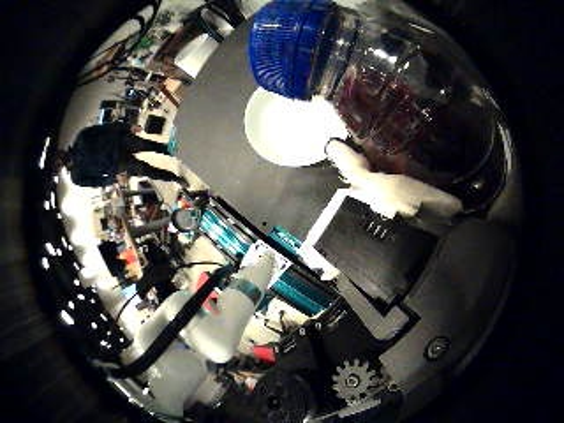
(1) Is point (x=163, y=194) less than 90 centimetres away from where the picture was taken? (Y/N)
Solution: N.
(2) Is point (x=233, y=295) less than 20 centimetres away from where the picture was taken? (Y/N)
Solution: N.
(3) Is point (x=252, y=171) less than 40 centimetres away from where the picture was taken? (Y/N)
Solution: Y.
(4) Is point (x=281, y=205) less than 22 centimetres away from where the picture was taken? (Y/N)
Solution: N.
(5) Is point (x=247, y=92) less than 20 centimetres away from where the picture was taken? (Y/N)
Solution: N.
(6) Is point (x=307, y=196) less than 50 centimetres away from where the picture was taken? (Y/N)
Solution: Y.
